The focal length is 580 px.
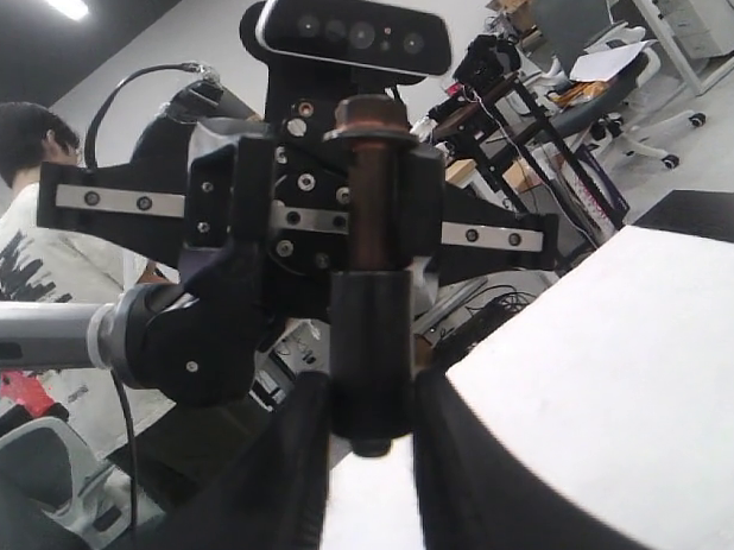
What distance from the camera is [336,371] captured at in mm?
109

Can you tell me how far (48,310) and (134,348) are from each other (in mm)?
66

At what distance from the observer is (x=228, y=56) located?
466.6 centimetres

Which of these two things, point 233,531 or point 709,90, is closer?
point 233,531

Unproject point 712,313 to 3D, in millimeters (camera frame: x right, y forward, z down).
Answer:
(291, 494, 32)

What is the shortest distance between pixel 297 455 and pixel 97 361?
0.24 m

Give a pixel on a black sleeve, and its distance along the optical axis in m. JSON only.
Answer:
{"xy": [372, 340], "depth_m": 0.105}

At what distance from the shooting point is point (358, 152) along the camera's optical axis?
110 millimetres

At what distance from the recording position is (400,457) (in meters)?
0.65

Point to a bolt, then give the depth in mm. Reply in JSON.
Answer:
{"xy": [372, 185], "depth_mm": 108}

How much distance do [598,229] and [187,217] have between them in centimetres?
244.3

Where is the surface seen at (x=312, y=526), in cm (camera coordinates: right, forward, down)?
(-0.8, 9.4, 3.9)

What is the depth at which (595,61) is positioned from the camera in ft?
9.04

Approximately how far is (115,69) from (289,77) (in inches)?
205.07

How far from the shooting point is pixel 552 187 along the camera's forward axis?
232.5cm

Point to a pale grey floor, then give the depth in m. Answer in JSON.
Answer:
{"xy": [717, 146], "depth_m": 2.431}

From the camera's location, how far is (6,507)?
216.1 centimetres

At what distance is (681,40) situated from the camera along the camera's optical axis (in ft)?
10.59

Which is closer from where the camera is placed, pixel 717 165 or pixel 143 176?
pixel 143 176

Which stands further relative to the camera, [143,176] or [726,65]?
[726,65]
